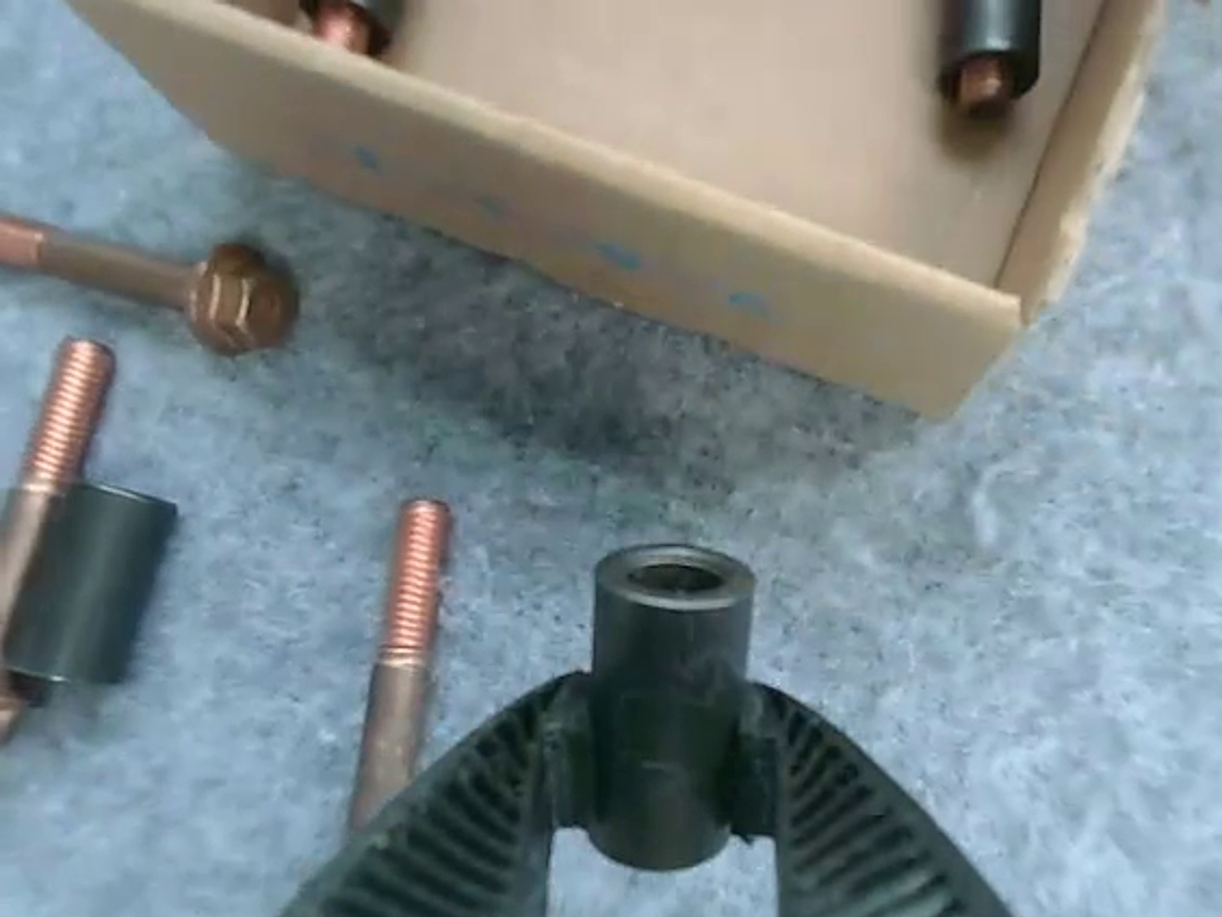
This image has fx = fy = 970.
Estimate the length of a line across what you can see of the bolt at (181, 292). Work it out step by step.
True size: about 4.9 cm
Opposite edges: (54, 276), (297, 307)
Apparent size = sqrt((297 - 54)^2 + (307 - 276)^2) = 245 px
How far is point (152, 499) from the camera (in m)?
0.176
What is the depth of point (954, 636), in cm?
17.3
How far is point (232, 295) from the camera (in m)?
0.175
